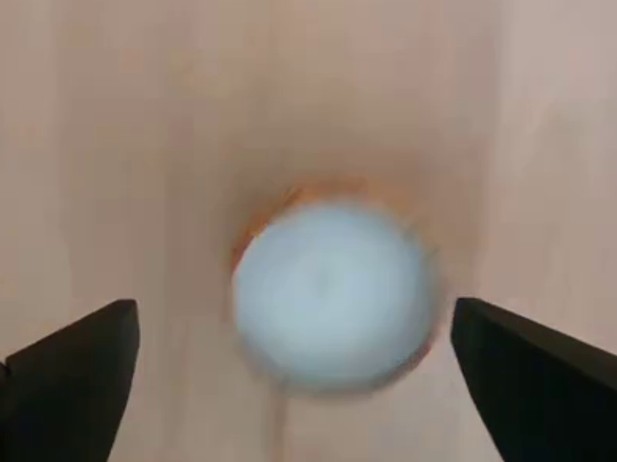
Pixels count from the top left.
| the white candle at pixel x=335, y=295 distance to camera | 15 centimeters |
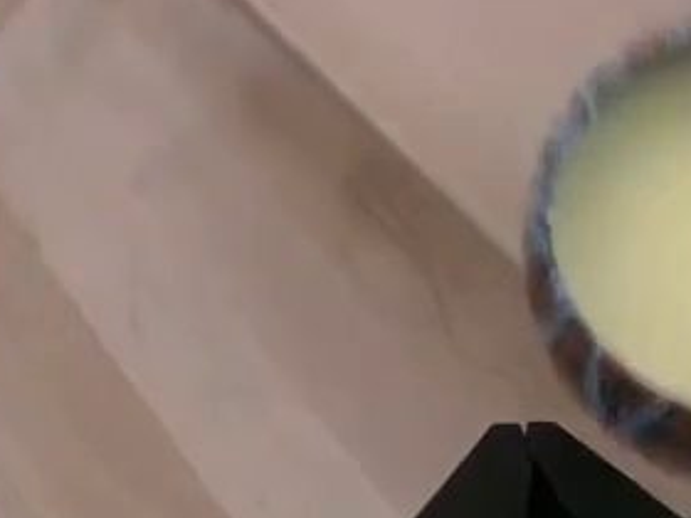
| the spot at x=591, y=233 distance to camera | 10 centimeters |
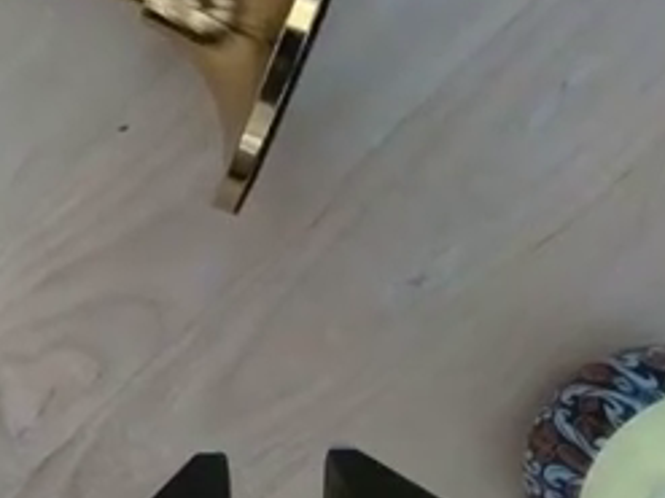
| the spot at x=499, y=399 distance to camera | 23 centimeters |
